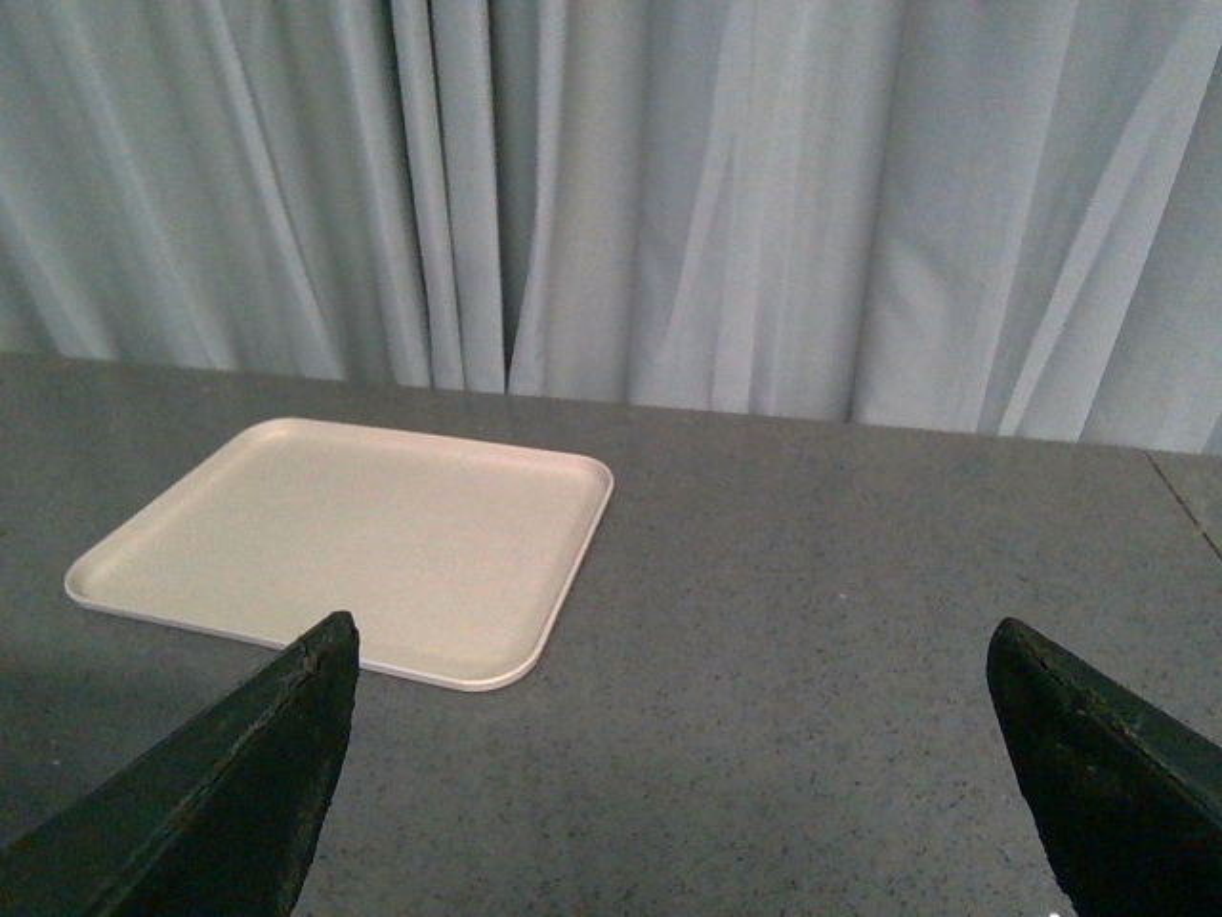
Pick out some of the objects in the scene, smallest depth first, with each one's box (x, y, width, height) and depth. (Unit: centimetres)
beige plastic tray: [65, 418, 548, 274], 49.3 cm
white curtain: [0, 0, 1222, 451], 50.8 cm

